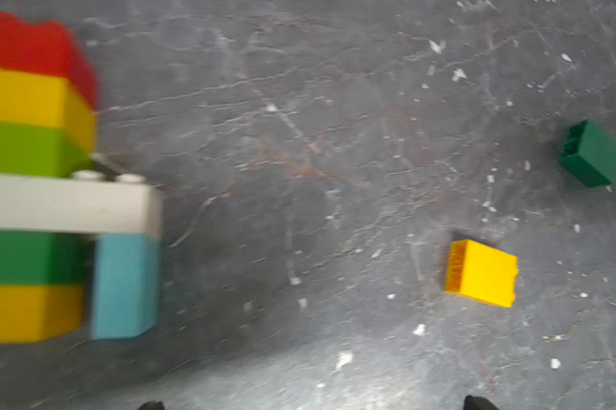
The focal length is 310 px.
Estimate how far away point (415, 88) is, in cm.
20.6
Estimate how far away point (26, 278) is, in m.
0.114
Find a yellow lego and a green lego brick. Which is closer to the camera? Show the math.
Yellow lego: pixel (482, 269), depth ≈ 19.3 cm
Green lego brick: pixel (592, 152), depth ≈ 22.6 cm
Compare the depths: 19.3 < 22.6
Closer: yellow lego
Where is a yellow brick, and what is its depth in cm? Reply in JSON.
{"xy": [1, 95], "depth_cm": 11.7}
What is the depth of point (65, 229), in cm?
11.9
